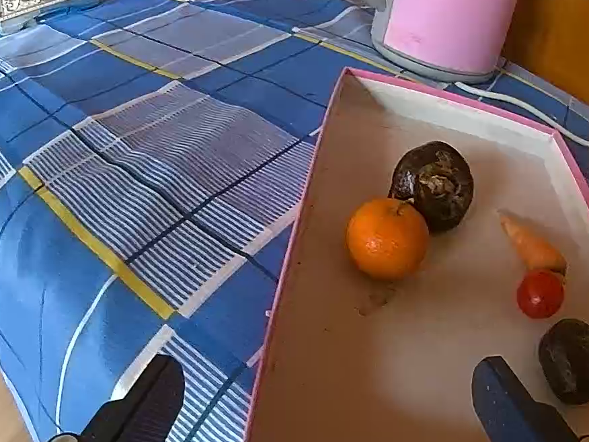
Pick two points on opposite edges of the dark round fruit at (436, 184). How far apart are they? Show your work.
Physical size ≈ 4.6 cm
Endpoints: (403, 156), (467, 211)
Size in the image = √((467 − 403)² + (211 − 156)²) = 84 px
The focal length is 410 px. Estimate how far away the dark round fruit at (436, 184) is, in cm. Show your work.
Distance from the camera = focal length × physical size / size in the image = 410 × 4.6 / 84 = 22.5 cm
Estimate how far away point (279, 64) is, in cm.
35.5
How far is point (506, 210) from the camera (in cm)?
25.9
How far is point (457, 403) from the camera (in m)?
0.16
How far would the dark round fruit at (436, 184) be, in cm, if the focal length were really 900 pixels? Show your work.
Distance from the camera = focal length × physical size / size in the image = 900 × 4.6 / 84 = 49.3 cm
